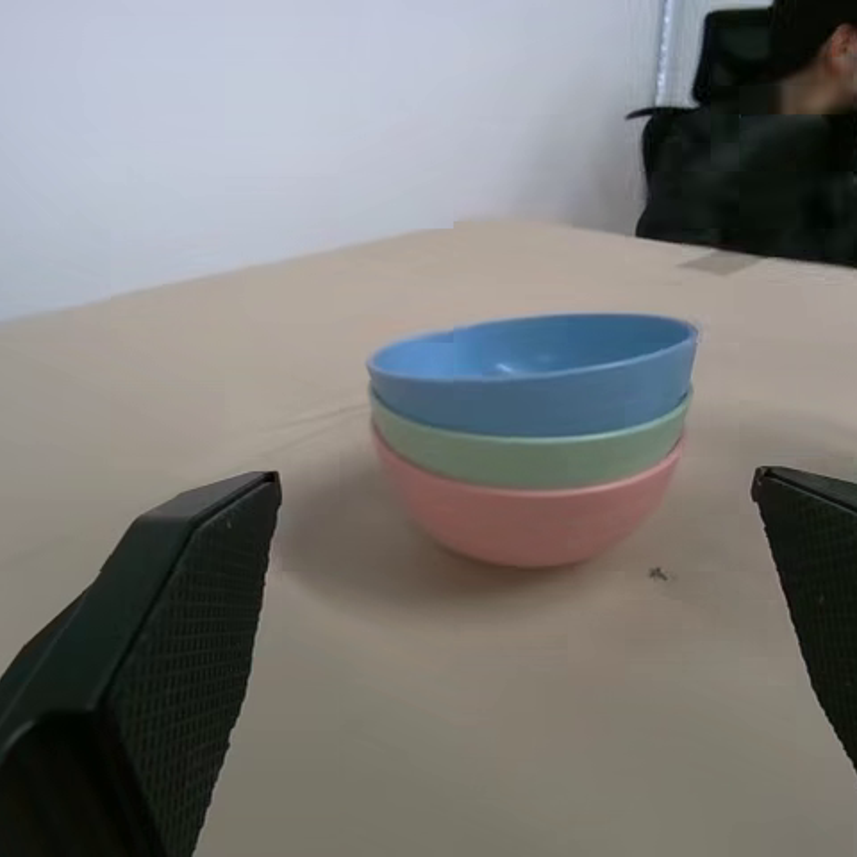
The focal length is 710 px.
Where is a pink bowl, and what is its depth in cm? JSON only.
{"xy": [491, 525], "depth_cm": 26.4}
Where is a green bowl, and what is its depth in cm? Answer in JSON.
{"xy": [479, 459], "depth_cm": 25.1}
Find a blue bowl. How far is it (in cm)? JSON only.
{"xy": [590, 374], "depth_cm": 23.5}
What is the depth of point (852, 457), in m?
0.38
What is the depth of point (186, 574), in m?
0.07
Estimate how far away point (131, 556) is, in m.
0.07
